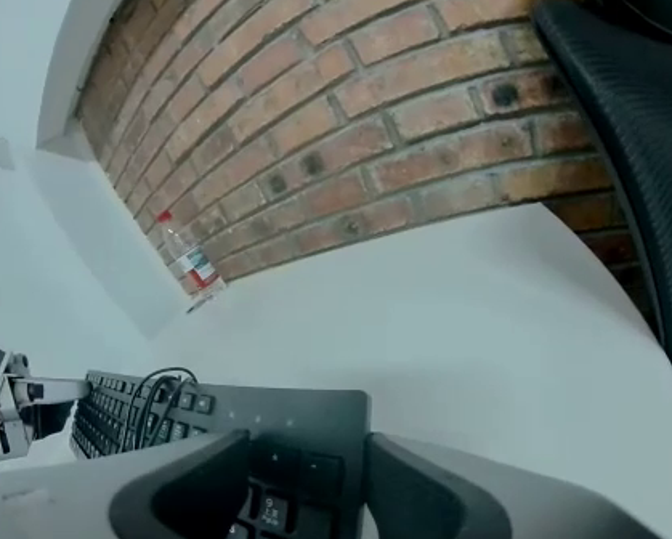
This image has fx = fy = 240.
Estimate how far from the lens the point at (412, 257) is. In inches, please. 11.9 in
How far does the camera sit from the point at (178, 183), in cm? 48.7 cm
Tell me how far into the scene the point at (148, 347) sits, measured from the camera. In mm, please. 460 mm
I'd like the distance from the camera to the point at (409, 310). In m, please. 0.216 m
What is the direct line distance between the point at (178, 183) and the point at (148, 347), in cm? 39.5 cm
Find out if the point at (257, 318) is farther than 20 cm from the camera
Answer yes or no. Yes
